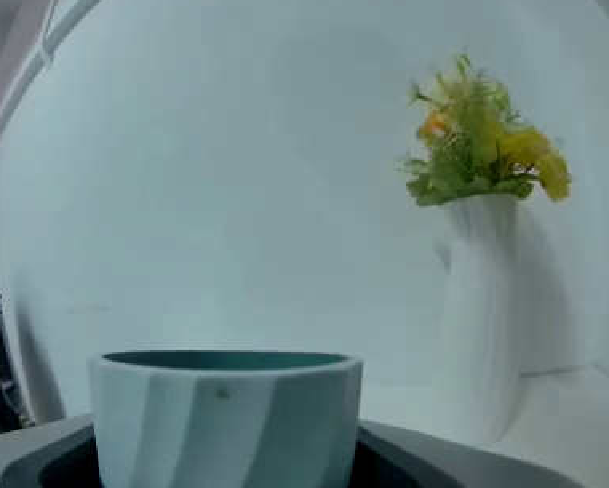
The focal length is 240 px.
i need the depth for the spot at pixel (56, 298) 52.4 centimetres.
Checking: how far is the spot at pixel (218, 244) from my camera right now? 40.2 centimetres.
Which is at a greater distance from the camera, the spot at pixel (101, 194) or the spot at pixel (363, 151)? The spot at pixel (101, 194).
I want the one farther from the camera, the spot at pixel (302, 255) or the spot at pixel (96, 84). The spot at pixel (96, 84).
distance from camera to the spot at pixel (10, 354)? 66.5 centimetres.
Between the spot at pixel (302, 255) and the spot at pixel (363, 151), how far is it? 17.6 centimetres.
Estimate how far the spot at pixel (96, 84) lies from the spot at pixel (56, 298) in the physical scene. 72.5 centimetres.
